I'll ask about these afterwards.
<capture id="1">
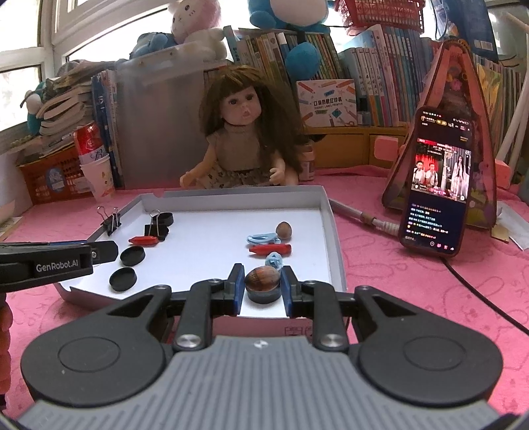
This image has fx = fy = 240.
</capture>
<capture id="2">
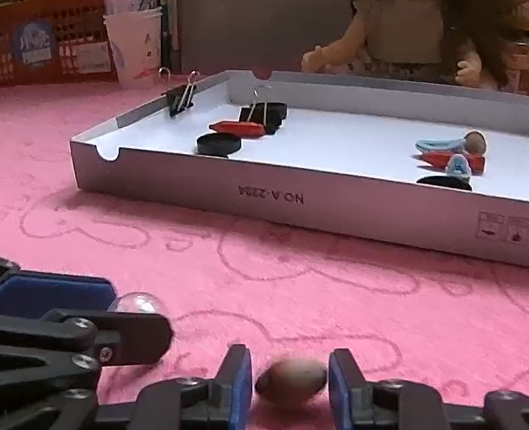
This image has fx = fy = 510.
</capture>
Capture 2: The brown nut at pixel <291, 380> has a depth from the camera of one hundred fifty-four millimetres.
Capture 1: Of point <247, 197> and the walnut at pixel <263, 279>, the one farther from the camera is point <247, 197>.
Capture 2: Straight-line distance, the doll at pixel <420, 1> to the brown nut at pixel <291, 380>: four hundred forty-two millimetres.
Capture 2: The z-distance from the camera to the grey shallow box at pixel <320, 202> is two hundred sixty-five millimetres.
